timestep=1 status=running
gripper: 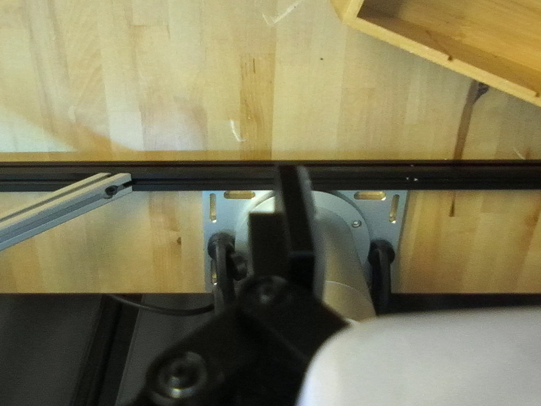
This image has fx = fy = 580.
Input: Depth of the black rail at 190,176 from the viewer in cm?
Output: 50.4 centimetres
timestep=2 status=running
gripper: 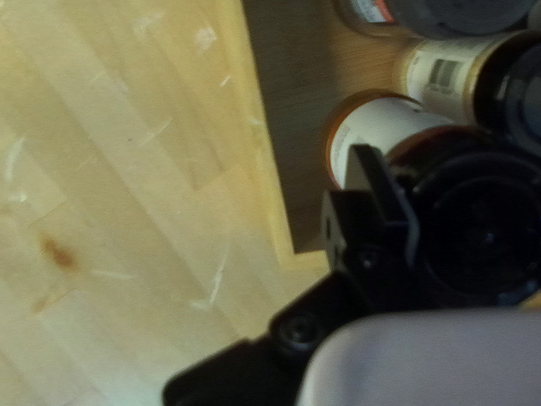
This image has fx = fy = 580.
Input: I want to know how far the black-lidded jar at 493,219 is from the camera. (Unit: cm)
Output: 14.2 centimetres
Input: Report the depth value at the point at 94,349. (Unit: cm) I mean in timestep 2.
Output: 32.7 centimetres
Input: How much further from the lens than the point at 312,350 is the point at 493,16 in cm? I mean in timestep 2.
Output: 7.4 centimetres
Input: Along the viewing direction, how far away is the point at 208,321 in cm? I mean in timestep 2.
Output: 33.2 centimetres
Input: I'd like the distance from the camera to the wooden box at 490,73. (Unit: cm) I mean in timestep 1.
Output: 39.8 centimetres
